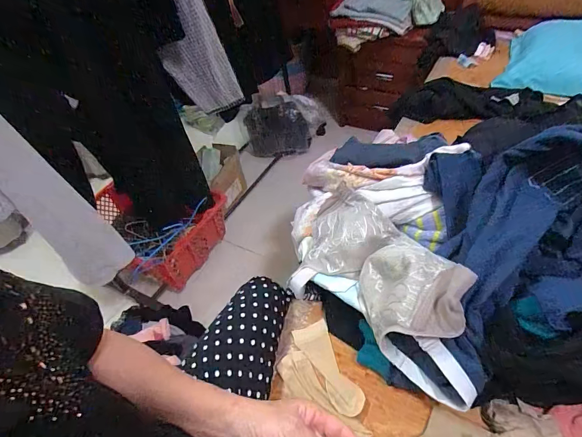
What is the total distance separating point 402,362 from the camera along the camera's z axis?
20.30 inches

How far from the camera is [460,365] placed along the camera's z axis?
18.24 inches

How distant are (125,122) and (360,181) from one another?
616 millimetres

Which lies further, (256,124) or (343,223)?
(256,124)

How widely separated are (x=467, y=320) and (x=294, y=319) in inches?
12.28

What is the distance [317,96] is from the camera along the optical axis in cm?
179.2

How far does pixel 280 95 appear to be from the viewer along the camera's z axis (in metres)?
1.548

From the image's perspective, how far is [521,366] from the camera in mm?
464

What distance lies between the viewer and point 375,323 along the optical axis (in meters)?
0.525

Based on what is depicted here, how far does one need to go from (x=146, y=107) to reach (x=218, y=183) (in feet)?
1.775

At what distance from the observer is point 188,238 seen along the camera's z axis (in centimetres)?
110.0

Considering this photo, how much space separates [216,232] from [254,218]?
0.229m

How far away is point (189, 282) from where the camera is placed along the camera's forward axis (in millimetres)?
1261

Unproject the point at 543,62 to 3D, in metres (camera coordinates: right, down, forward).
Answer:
(0.865, -0.532, 1.126)

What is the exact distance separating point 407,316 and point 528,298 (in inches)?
6.52

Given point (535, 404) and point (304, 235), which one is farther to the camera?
point (304, 235)

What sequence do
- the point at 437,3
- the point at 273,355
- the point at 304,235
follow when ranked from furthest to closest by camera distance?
1. the point at 437,3
2. the point at 304,235
3. the point at 273,355

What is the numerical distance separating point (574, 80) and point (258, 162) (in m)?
1.264

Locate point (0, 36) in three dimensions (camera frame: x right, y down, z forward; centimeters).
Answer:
(-58.2, -36.6, 70.8)

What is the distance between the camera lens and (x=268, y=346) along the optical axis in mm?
581

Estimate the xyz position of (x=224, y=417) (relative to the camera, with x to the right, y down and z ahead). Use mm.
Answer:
(-70, 210, 363)

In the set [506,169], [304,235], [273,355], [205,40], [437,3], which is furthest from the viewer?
[437,3]

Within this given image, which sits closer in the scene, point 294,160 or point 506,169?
point 506,169
